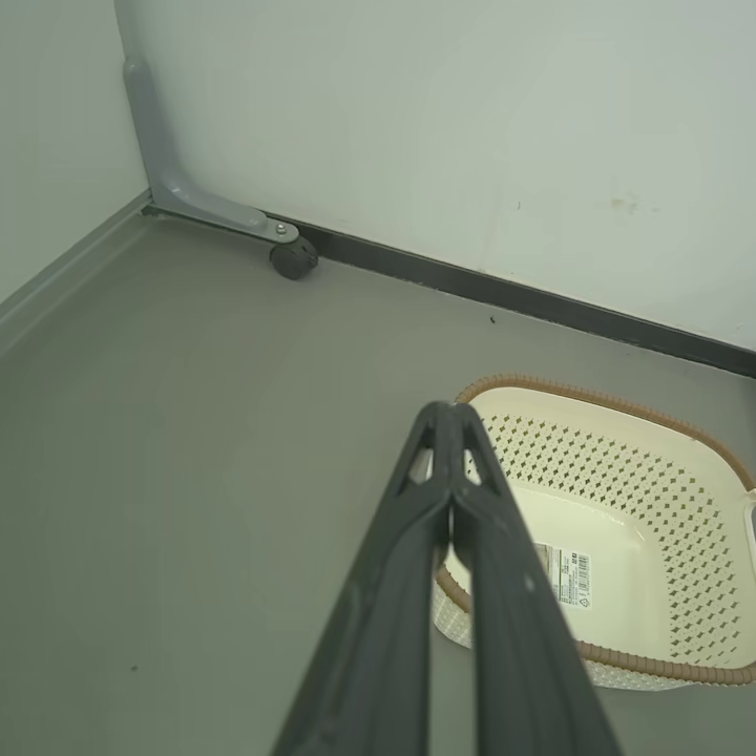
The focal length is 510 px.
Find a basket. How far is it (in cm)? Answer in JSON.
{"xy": [635, 491], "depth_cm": 55.9}
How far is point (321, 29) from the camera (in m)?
0.566
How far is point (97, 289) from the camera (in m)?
0.653
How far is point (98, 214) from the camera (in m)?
0.617
